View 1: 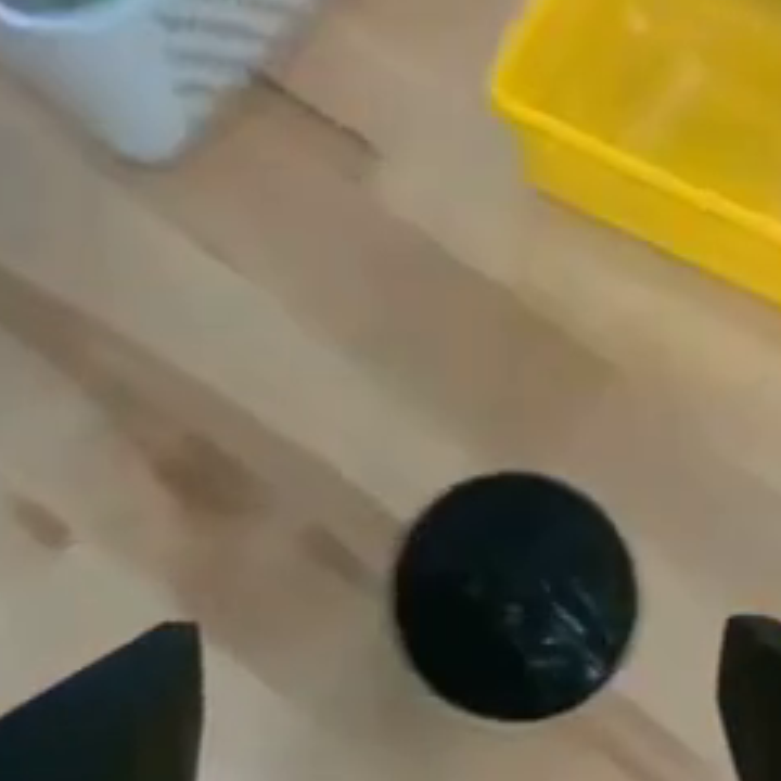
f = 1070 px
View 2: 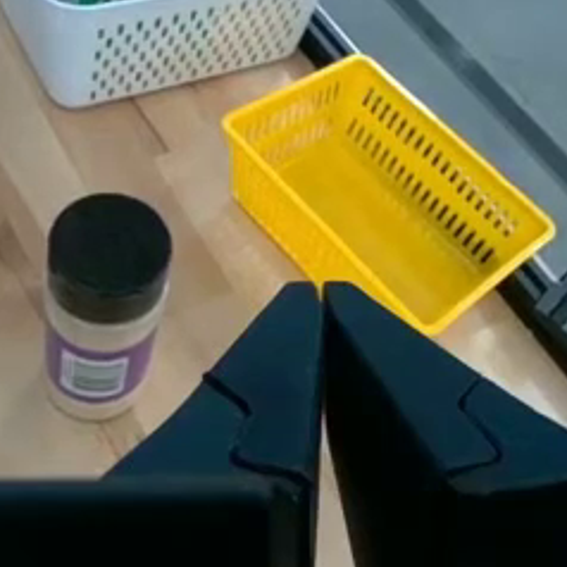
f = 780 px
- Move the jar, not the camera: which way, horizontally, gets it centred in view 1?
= left
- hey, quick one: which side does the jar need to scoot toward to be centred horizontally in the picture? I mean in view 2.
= right
